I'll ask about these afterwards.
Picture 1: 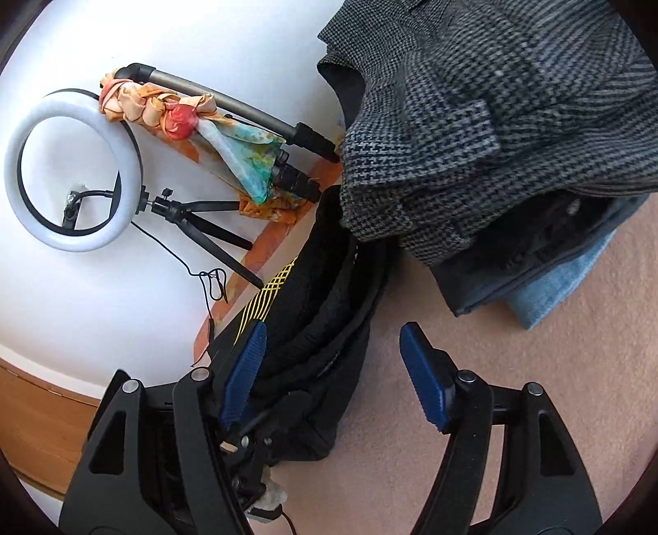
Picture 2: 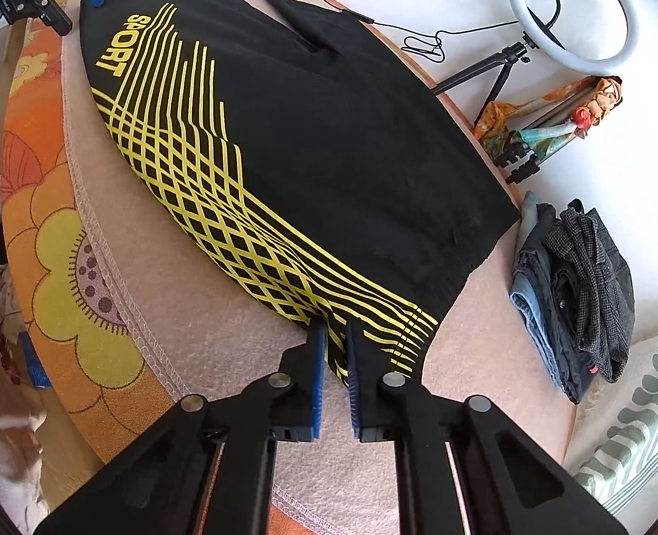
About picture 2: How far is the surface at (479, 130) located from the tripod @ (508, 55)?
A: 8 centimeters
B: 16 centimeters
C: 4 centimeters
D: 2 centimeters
B
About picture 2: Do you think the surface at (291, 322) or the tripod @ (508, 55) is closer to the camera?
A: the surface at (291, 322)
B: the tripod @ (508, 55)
A
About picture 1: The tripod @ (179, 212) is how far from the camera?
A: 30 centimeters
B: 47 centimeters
A
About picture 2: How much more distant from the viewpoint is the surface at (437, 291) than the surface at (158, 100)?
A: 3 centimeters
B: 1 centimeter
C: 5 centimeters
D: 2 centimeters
C
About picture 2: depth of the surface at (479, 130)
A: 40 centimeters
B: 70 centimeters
A
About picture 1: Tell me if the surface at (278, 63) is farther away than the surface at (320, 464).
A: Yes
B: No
A
